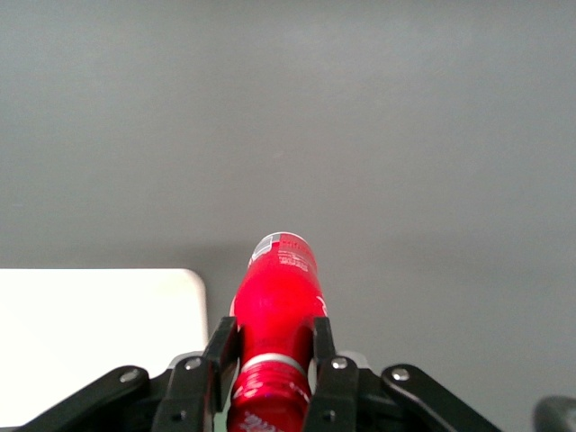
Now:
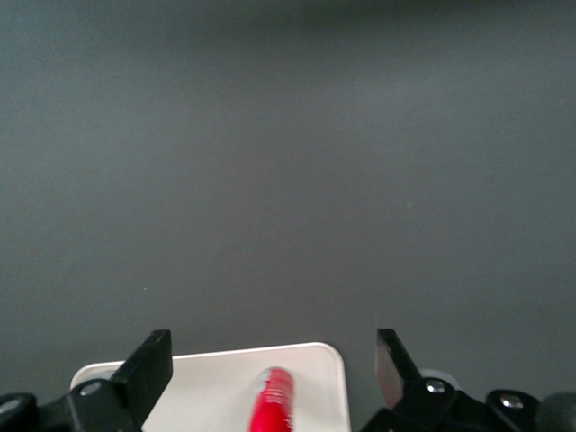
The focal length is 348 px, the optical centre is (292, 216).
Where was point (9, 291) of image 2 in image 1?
out of view
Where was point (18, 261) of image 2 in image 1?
out of view
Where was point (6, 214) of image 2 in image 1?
out of view
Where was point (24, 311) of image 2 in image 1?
out of view
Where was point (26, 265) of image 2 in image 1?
out of view
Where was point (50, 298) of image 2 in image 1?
out of view
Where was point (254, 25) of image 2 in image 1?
out of view
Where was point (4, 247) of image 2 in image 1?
out of view
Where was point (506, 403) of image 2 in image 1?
on the gripper
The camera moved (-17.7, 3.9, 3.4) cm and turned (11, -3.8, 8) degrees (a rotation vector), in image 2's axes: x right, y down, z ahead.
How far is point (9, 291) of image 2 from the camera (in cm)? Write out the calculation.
Same point in image 1: out of view, so can't triangulate
Depth by eye ~ 47.1 cm
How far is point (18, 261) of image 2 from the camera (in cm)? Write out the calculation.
Same point in image 1: out of view, so can't triangulate
Depth by eye ~ 47.1 cm
